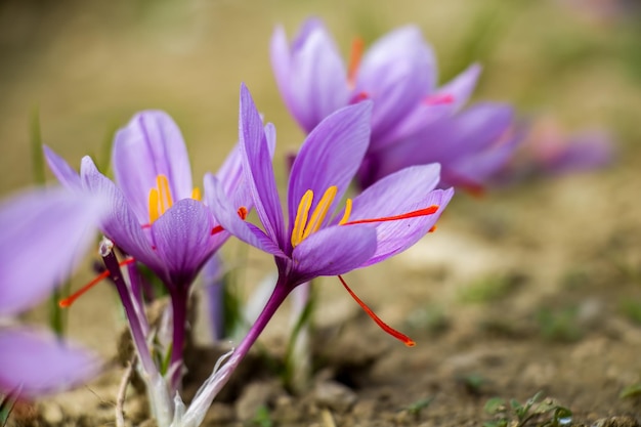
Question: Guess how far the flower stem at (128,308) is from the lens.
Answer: About 0.291m.

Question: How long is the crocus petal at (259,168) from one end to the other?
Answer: About 0.042m.

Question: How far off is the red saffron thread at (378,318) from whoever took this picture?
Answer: About 0.281m.

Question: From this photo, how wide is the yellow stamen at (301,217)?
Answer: About 0.003m.

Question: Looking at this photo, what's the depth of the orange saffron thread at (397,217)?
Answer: About 0.284m.

